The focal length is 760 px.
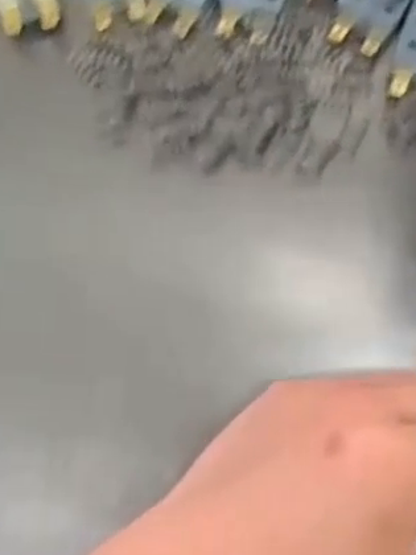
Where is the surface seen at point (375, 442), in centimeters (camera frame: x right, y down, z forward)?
(4.5, 4.4, 20.8)

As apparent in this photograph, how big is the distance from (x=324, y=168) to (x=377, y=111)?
0.039m

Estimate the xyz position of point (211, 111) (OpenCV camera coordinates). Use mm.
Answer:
(2, -69, 310)

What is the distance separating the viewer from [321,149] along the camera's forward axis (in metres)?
0.299

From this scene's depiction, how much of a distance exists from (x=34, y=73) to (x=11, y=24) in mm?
50

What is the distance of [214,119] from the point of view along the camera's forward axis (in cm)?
30.9

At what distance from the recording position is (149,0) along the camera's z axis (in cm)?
31.7

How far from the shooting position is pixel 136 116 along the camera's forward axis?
0.308m

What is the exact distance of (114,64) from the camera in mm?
306

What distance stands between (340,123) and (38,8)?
134 mm

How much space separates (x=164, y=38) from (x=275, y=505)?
19.4 centimetres

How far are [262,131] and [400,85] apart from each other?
0.063 metres

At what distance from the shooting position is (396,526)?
0.658 ft

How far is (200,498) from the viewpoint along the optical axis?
0.241 m

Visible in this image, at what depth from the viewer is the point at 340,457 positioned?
8.21 inches

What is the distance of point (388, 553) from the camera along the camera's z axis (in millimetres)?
202

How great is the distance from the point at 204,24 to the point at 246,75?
0.031 m

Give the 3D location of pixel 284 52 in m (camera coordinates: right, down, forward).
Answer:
(0.032, -0.094, 0.308)
